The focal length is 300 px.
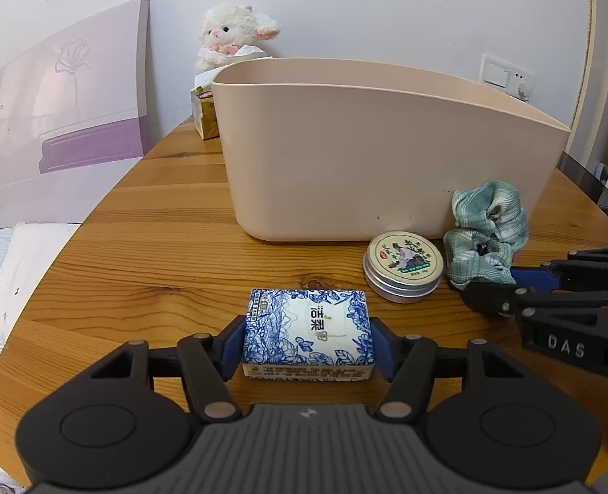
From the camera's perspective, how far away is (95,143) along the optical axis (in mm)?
562

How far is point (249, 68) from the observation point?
279mm

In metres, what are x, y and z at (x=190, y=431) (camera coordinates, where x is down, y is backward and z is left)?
(0.039, -0.051, 0.024)

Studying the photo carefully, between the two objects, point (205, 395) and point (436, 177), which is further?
point (436, 177)

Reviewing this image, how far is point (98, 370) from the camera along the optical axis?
7.0 centimetres

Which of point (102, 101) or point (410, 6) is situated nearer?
point (410, 6)

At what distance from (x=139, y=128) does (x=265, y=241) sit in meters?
0.541

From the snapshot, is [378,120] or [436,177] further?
[436,177]

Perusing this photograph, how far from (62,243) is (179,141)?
1.732 ft

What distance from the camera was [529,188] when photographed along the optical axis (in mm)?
190

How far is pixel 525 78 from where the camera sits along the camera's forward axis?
0.533 m

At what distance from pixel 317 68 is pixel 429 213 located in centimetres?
21.8

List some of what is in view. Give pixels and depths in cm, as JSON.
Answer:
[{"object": "bin", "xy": [369, 149], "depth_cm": 16.3}, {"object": "wooden bench", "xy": [147, 250], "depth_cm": 22.2}, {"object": "white plush lamb", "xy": [232, 33], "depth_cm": 44.0}, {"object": "blue-and-white tissue pack", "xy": [308, 334], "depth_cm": 13.5}]

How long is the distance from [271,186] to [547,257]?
0.266 metres

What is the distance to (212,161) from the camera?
13.76 inches

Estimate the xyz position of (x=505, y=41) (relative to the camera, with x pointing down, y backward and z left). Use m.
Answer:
(-0.519, -0.482, -0.501)

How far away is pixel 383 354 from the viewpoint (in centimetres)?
11.3

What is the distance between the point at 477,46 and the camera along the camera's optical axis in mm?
509
